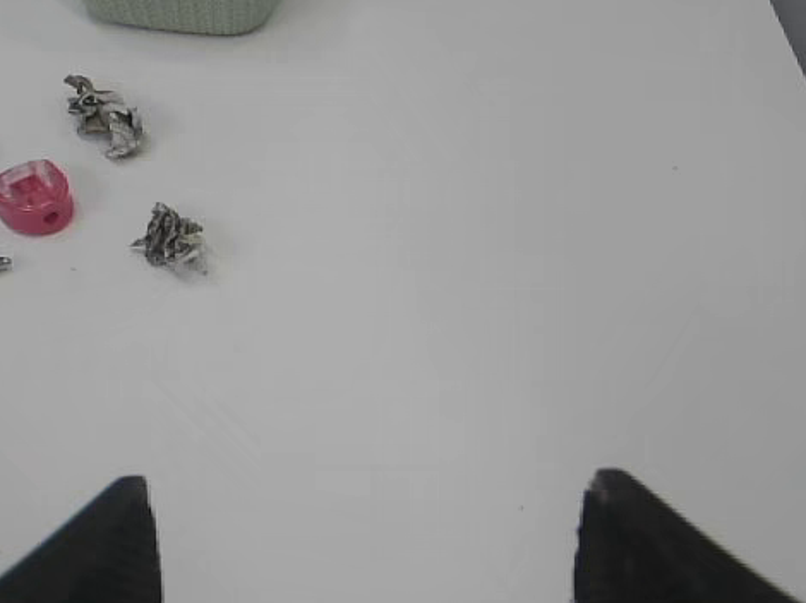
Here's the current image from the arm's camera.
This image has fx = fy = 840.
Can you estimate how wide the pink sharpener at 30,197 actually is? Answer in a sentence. The span of the pink sharpener at 30,197 from edge to edge is 36 millimetres.
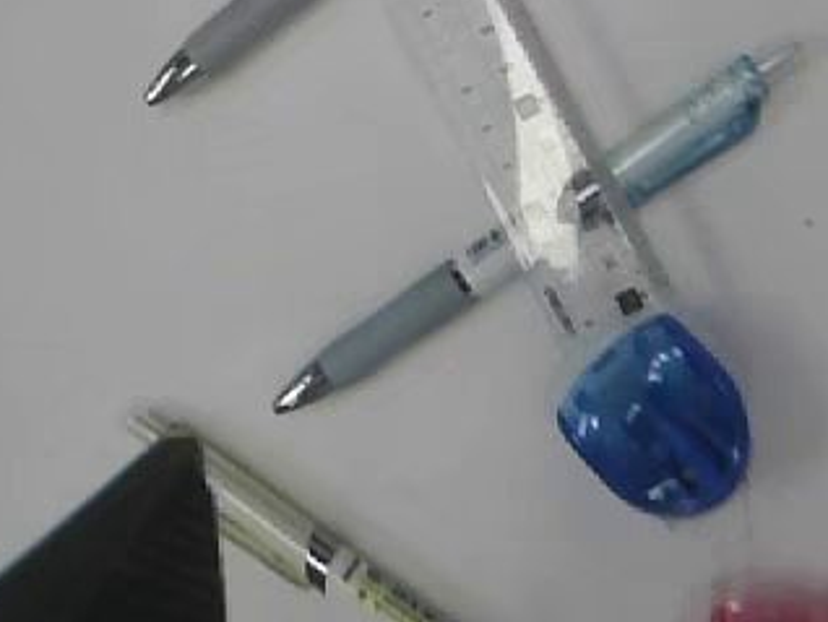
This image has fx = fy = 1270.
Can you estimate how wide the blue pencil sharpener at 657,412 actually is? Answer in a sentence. The span of the blue pencil sharpener at 657,412 from edge to edge is 41 millimetres.
